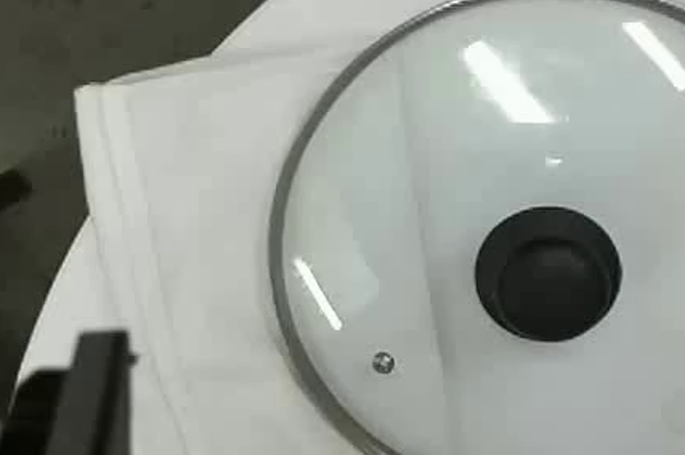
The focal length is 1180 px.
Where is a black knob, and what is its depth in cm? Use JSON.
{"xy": [549, 266], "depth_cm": 47.4}
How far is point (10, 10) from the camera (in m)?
1.387
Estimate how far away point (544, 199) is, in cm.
52.8
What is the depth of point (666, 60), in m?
0.499
